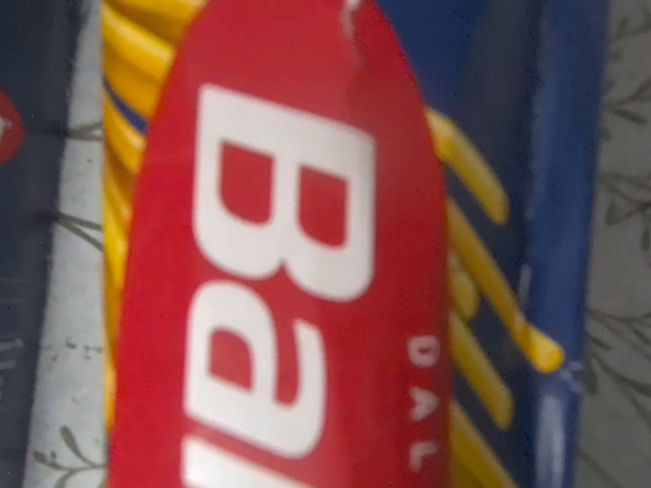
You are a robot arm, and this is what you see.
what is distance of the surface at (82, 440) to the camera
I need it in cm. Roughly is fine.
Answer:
14 cm
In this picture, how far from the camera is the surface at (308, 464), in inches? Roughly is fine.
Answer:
2 in
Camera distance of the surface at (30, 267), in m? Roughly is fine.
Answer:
0.13 m
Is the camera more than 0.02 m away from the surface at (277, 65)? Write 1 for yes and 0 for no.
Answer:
1
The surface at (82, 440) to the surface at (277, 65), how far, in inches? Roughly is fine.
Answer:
4 in
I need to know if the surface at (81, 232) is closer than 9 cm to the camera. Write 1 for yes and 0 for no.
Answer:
0
